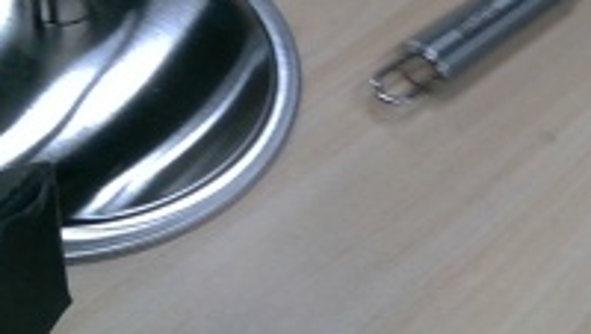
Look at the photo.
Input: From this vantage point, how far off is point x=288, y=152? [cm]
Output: 19.4 cm.
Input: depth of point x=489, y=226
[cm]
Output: Somewhere near 19.2 cm.
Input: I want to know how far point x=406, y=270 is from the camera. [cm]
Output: I'd say 17.7 cm.
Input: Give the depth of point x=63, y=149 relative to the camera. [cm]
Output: That's 17.4 cm.
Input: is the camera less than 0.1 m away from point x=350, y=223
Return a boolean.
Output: False
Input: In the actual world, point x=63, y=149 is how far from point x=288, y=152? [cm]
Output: That's roughly 6.4 cm.
